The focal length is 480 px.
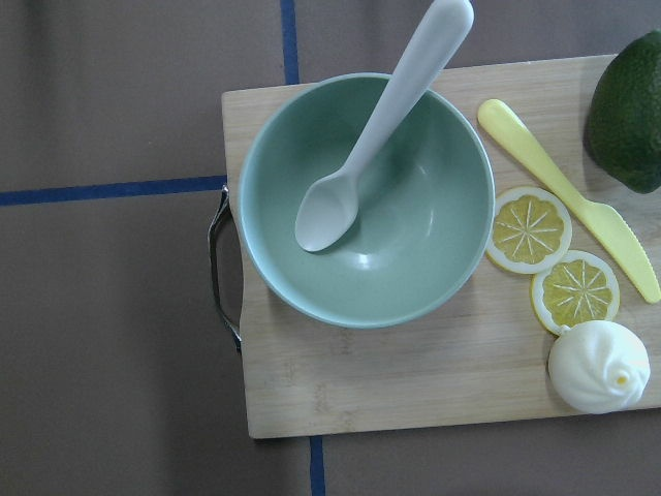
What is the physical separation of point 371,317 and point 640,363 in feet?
0.564

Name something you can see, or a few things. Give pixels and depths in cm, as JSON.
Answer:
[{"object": "white plastic spoon", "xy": [384, 115], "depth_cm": 25.3}, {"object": "light wooden cutting board", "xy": [413, 389], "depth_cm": 32.3}, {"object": "round sage-green bowl", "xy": [413, 239], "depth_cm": 29.5}]

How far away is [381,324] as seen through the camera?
0.248 metres

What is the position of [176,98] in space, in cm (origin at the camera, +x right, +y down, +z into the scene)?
(-11.2, -10.7, 34.5)

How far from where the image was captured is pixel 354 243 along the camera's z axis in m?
0.305

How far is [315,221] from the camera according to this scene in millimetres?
296

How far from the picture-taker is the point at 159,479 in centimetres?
34.0

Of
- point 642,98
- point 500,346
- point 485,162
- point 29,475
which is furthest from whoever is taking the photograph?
point 29,475

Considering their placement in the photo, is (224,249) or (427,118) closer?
(427,118)

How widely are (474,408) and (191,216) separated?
0.237 m

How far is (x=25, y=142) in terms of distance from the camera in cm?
34.8

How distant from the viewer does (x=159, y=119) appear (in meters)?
0.345

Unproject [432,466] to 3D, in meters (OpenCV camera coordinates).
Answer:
(0.070, 0.154, 0.333)

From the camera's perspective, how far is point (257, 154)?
262 millimetres

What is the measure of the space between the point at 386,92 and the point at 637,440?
0.294 m

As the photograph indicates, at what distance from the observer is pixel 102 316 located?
1.128 feet

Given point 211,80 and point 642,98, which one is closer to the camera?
point 642,98

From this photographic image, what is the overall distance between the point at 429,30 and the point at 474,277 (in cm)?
16.3
